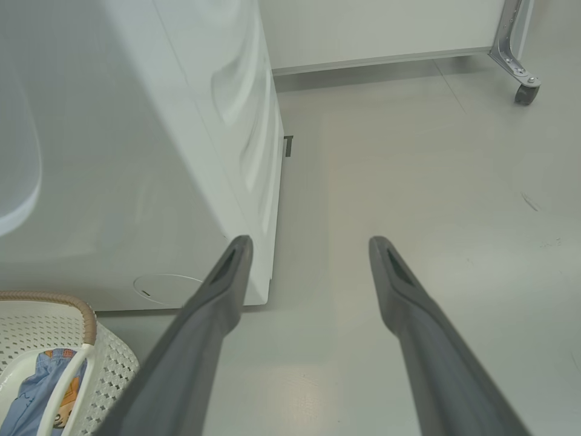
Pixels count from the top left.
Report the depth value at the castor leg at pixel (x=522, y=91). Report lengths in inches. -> 28.8 inches
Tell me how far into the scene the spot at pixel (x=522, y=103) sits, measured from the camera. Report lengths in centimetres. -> 74.7 centimetres
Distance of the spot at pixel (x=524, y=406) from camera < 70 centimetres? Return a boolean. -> true
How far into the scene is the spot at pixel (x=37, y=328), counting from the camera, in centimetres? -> 41.8 centimetres
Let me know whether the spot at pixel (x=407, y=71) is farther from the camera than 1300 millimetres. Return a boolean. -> false
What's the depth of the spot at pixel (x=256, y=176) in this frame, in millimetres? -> 437 millimetres
